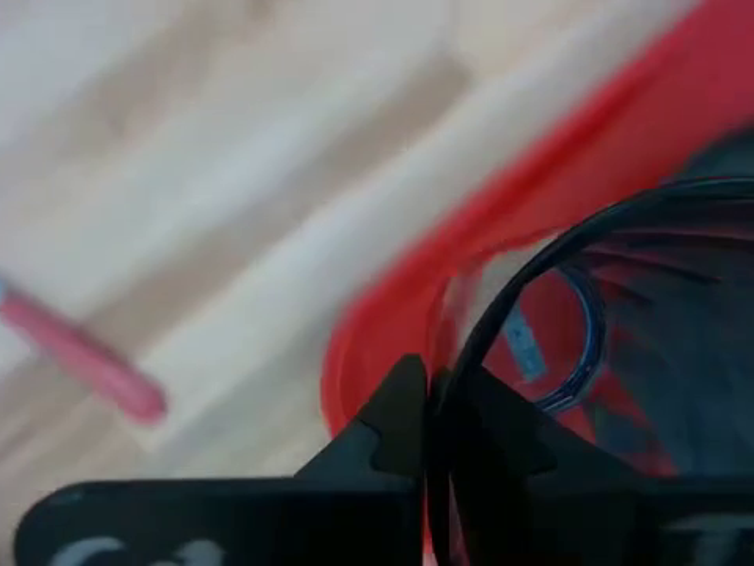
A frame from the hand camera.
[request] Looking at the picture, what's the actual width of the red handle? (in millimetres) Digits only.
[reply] 20
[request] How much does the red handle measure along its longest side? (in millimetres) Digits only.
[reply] 101
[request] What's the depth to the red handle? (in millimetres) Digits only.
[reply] 265
